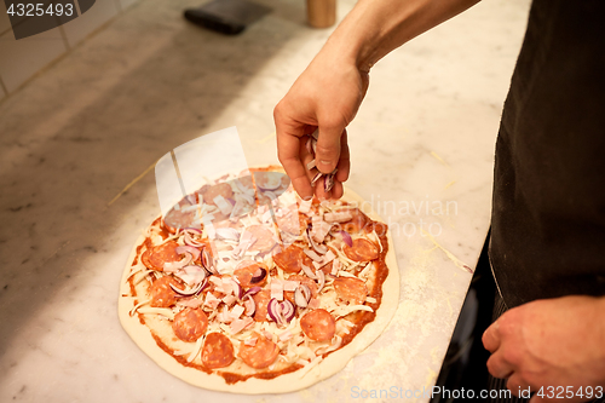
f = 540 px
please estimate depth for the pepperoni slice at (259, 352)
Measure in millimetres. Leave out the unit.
583

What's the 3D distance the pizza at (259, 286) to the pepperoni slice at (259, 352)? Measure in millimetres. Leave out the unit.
87

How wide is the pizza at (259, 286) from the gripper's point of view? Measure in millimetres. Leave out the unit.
330

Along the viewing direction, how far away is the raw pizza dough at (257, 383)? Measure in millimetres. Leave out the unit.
573

